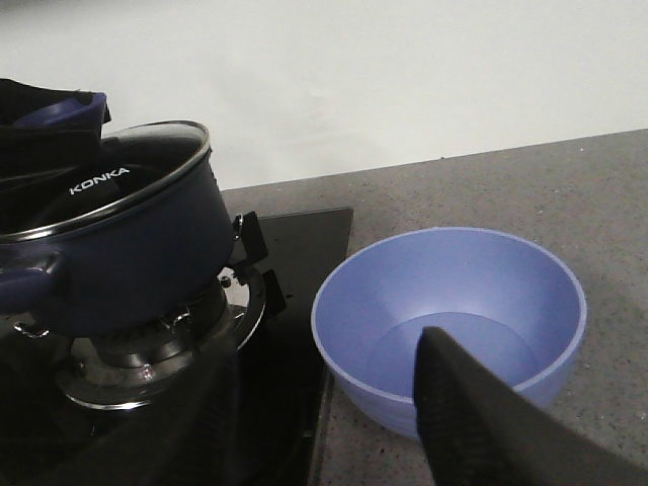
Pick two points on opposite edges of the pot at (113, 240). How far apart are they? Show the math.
Real size ~ 11.9 cm
Edges: (88, 162), (130, 326)
Apparent size = sqrt((130 - 88)**2 + (326 - 162)**2) = 169 px
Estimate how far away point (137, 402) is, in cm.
35.2
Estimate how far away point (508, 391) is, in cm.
8.5
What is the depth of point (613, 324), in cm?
33.5
